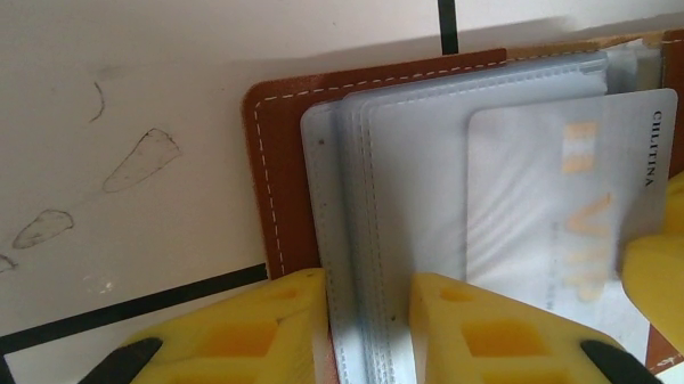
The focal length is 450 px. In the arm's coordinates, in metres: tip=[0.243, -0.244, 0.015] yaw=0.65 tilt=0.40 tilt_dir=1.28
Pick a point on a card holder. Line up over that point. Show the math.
Card holder: at (279, 182)
Going straight down, the gripper lands at: (369, 292)
Error right in the picture ≈ -0.016 m
Error up in the picture ≈ 0.025 m
Picture right, in the arm's axes = (cos(yaw), sin(yaw)) = (cos(0.65), sin(0.65)) = (0.796, 0.605)
Picture up, in the arm's axes = (-sin(yaw), cos(yaw)) = (-0.605, 0.796)
Move = error right × picture right + error up × picture up = -0.016 × (0.796, 0.605) + 0.025 × (-0.605, 0.796) = (-0.028, 0.010) m
Goal = tip + move = (0.243, -0.244) + (-0.028, 0.010) = (0.215, -0.234) m
Distance to move = √((-0.028)² + 0.010²) = 0.030 m
Already lined up (within 0.02 m)? 0.030 ≥ 0.02, so no
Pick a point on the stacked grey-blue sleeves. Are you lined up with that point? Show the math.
Stacked grey-blue sleeves: at (399, 182)
Going straight down, the gripper lands at: (369, 292)
Error right in the picture ≈ 0.005 m
Error up in the picture ≈ 0.025 m
Picture right, in the arm's axes = (cos(yaw), sin(yaw)) = (cos(0.65), sin(0.65)) = (0.796, 0.605)
Picture up, in the arm's axes = (-sin(yaw), cos(yaw)) = (-0.605, 0.796)
Move = error right × picture right + error up × picture up = 0.005 × (0.796, 0.605) + 0.025 × (-0.605, 0.796) = (-0.011, 0.023) m
Goal = tip + move = (0.243, -0.244) + (-0.011, 0.023) = (0.232, -0.221) m
Distance to move = √((-0.011)² + 0.023²) = 0.025 m
Lined up (within 0.02 m)? 0.025 ≥ 0.02, so no
